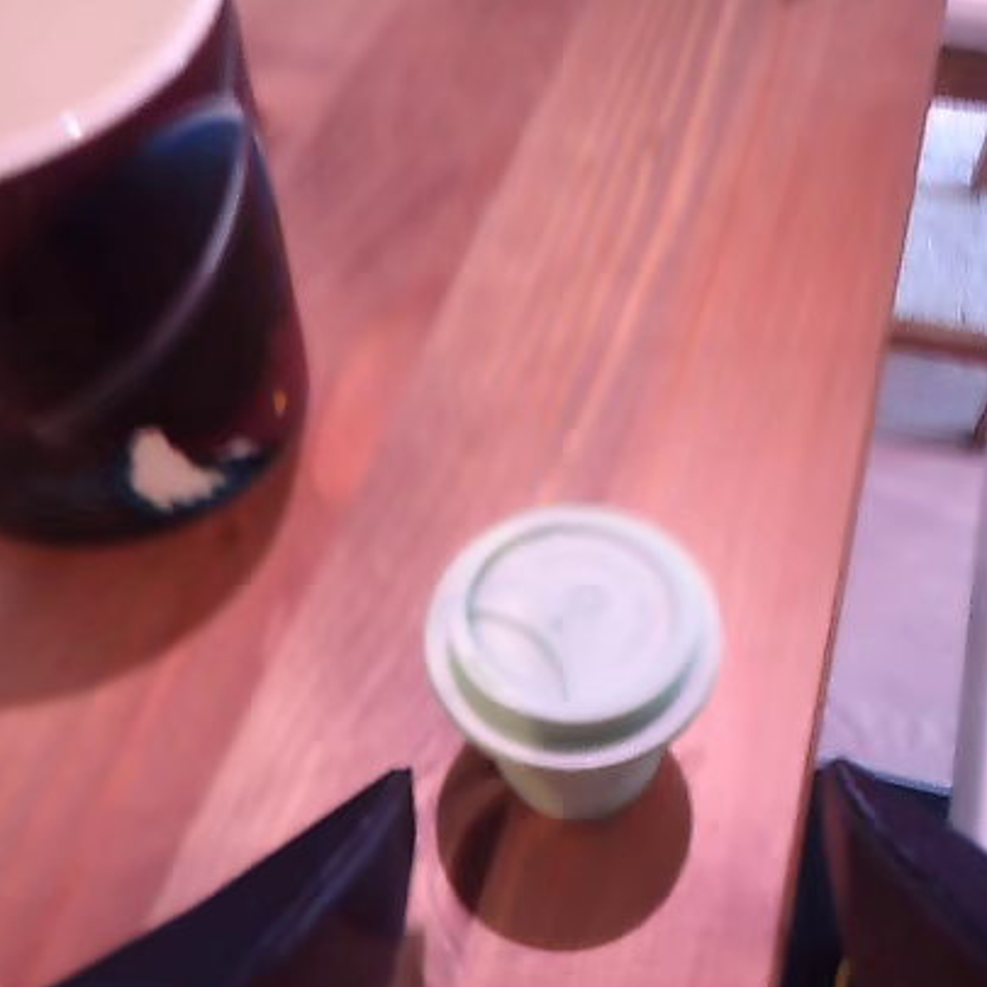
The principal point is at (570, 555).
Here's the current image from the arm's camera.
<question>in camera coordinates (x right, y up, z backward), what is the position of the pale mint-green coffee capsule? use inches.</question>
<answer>(0.0, -0.4, -5.1)</answer>
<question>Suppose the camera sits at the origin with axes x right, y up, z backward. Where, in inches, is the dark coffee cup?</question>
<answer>(-2.6, 1.3, -5.4)</answer>
